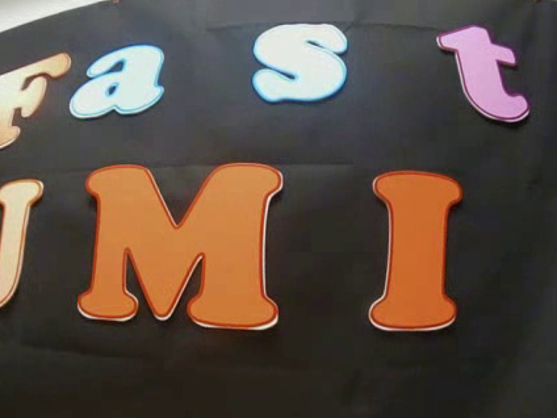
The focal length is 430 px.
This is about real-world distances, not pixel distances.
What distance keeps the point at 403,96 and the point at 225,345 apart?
606 millimetres

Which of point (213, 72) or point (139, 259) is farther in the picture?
point (213, 72)

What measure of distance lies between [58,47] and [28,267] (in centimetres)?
64.0

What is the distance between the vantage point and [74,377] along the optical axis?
594 millimetres

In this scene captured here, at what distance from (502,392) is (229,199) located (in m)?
0.595

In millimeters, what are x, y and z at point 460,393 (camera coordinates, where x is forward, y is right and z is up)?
(592, 314, -336)

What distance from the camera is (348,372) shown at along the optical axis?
1.974 feet

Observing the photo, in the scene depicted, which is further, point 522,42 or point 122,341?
point 522,42

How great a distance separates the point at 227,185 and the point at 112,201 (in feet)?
0.651

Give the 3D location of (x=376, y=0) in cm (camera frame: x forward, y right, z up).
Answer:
(90.1, 24.5, 59.3)

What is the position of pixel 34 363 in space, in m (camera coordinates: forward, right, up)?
(0.595, -0.428, -0.292)

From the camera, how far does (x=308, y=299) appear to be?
626 millimetres

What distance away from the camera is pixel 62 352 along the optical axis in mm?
602

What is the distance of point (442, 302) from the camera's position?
62.5 cm

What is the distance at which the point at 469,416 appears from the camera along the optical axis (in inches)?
22.90

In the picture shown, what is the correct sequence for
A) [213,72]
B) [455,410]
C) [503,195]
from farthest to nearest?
1. [213,72]
2. [503,195]
3. [455,410]

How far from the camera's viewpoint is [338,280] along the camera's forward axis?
0.634 m

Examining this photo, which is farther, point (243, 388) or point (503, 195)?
point (503, 195)

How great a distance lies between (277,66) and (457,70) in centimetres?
37.9

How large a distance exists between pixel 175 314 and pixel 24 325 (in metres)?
0.287

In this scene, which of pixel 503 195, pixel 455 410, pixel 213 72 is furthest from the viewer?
pixel 213 72

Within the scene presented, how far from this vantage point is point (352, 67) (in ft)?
2.608

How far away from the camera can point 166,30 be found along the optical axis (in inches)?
34.42
